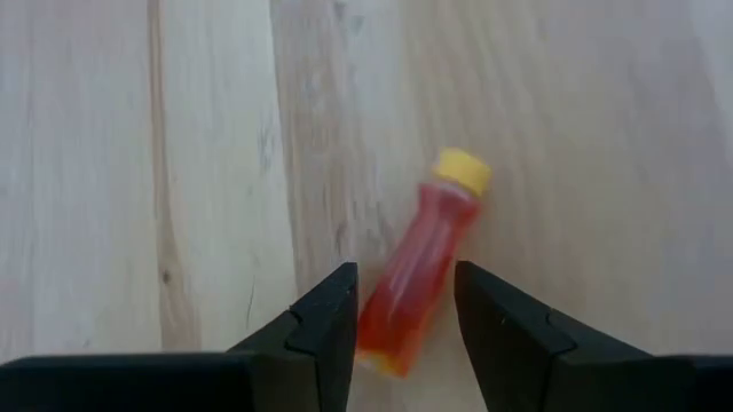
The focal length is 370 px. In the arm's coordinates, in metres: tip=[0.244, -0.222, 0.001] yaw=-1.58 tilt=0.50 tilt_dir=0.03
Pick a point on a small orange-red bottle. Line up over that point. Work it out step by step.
Small orange-red bottle: pixel (426, 247)
Spot straight below the gripper: (403, 274)
Offset right in the image ≈ 0.007 m
Offset up in the image ≈ 0.007 m
Image right, in the arm's axes = (cos(yaw), sin(yaw)) = (cos(-1.58), sin(-1.58)) = (-0.009, -1.000)
Image up, in the arm's axes = (-sin(yaw), cos(yaw)) = (1.000, -0.009)
Move = offset right × image right + offset up × image up = 0.007 × (-0.009, -1.000) + 0.007 × (1.000, -0.009) = (0.007, -0.007) m
New position = tip + move = (0.244, -0.222) + (0.007, -0.007) = (0.251, -0.229) m
Length of the move = √(0.007² + (-0.007)²) = 0.010 m
Lined up to begin with (within 0.02 m)? 0.010 < 0.02, so yes
